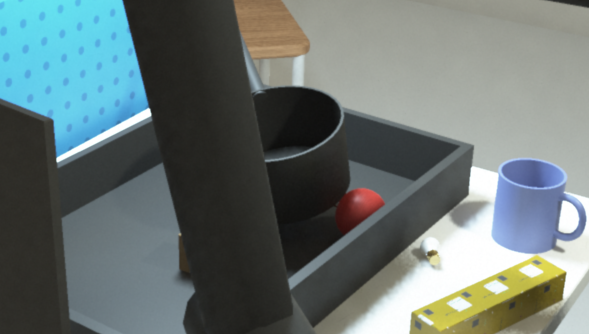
depth from camera for the box at (486, 307)
1) 116 centimetres 2) 53 centimetres
=> 1)
depth from camera for the mug at (531, 208)
1) 131 centimetres 2) 241 centimetres
=> 1)
depth from camera for the spot at (547, 293)
1) 411 centimetres 2) 122 centimetres 3) 224 centimetres 4) 754 centimetres
=> 2)
depth from camera for the bulb at (431, 250)
1) 130 centimetres 2) 66 centimetres
=> 1)
depth from camera for the spot at (370, 168)
1) 152 centimetres 2) 75 centimetres
=> 1)
depth from camera for the spot at (539, 292)
1) 215 centimetres 2) 121 centimetres
=> 2)
